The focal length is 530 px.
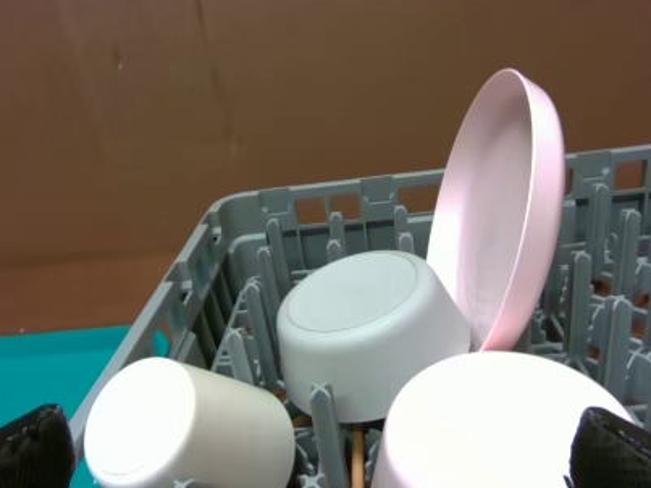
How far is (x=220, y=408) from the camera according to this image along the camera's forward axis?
233 millimetres

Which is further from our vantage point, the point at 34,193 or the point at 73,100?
the point at 34,193

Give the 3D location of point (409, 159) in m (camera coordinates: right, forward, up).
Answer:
(0.094, 0.588, 0.095)

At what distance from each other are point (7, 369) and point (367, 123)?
423 mm

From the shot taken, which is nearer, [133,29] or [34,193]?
[133,29]

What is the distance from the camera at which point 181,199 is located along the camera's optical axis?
0.623 metres

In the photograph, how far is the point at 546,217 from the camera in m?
0.240

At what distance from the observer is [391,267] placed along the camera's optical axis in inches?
12.82

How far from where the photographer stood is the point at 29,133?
0.594m

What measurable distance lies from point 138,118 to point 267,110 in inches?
5.77

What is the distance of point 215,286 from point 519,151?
254mm

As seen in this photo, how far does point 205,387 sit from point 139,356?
2.88 inches

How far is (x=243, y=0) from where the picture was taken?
52.2 centimetres

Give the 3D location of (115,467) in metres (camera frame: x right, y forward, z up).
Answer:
(-0.085, 0.211, -0.091)

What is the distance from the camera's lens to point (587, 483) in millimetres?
91

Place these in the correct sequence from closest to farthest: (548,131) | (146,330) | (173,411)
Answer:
1. (173,411)
2. (548,131)
3. (146,330)

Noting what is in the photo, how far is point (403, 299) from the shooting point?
0.955ft

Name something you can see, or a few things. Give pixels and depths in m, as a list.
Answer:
- thin wooden chopstick [357,472]: 0.277 m
